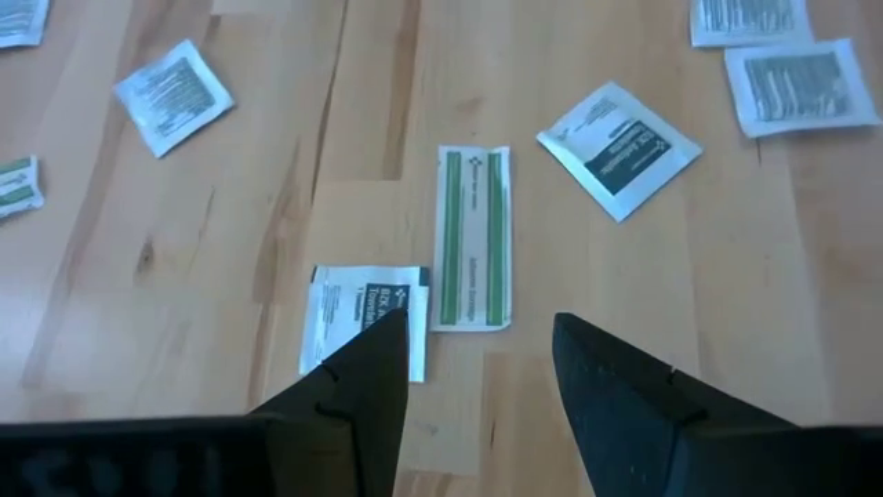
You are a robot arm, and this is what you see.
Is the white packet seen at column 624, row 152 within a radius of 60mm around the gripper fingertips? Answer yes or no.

No.

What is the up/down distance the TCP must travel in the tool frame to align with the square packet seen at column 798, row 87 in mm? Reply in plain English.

Go 57mm up.

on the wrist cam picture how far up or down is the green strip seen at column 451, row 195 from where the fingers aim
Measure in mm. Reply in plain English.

Approximately 8mm up.

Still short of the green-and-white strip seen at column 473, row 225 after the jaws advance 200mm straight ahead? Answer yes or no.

No.

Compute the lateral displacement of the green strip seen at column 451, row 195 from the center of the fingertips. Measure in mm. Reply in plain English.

My estimate is 8mm left.

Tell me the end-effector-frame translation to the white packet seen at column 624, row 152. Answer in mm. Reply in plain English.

Shift 72mm right, 28mm up and 114mm forward.

